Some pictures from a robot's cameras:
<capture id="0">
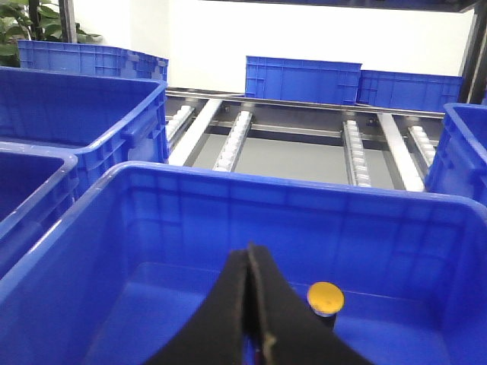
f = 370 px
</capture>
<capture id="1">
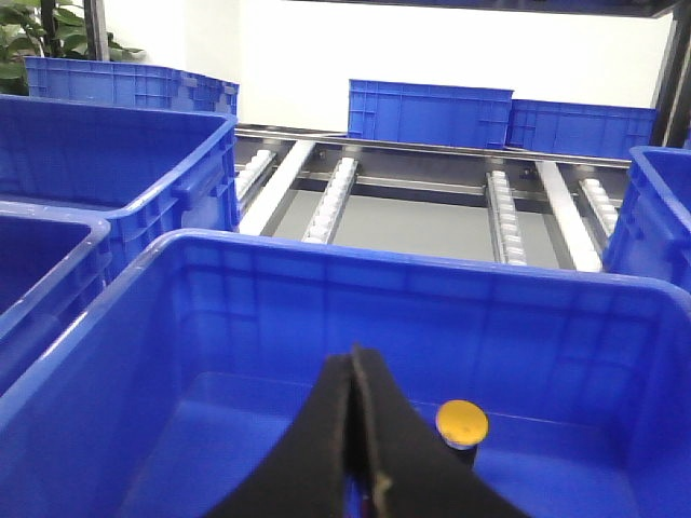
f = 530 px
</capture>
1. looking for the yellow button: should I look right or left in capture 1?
Right.
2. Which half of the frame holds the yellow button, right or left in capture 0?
Right.
